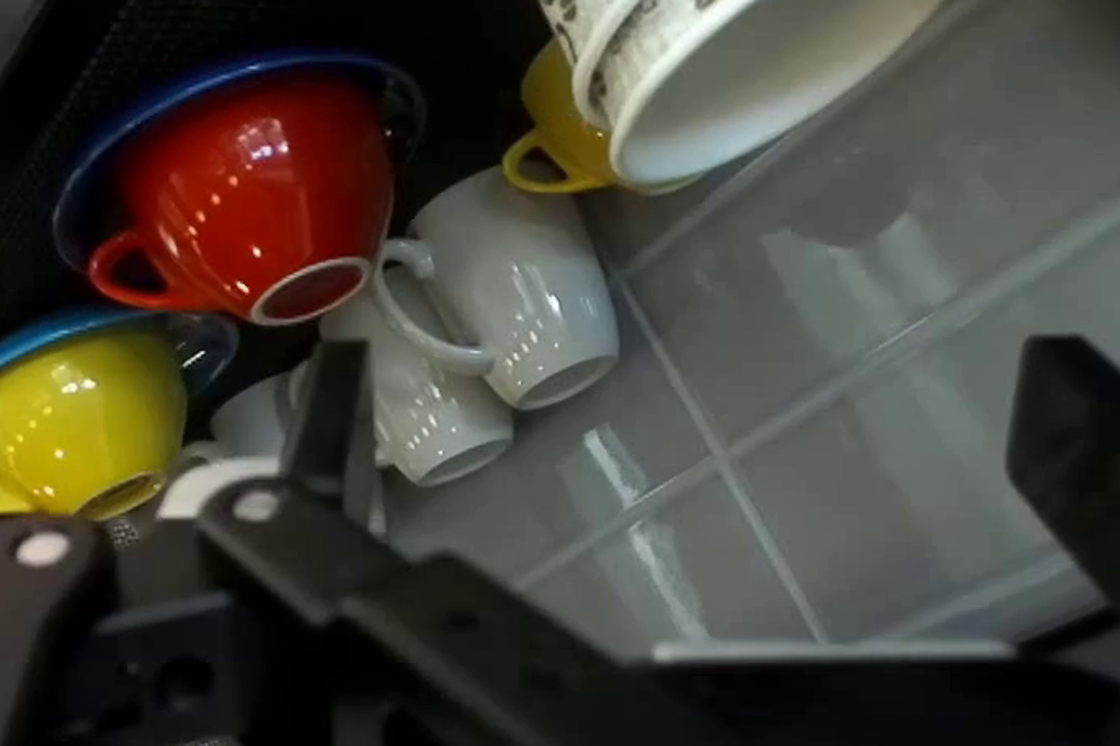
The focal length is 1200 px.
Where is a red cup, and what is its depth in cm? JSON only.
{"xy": [252, 193], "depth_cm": 38.0}
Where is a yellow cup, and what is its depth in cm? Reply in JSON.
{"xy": [71, 417], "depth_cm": 48.0}
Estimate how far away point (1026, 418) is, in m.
0.159
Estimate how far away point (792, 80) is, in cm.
25.9
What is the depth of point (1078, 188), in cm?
47.4
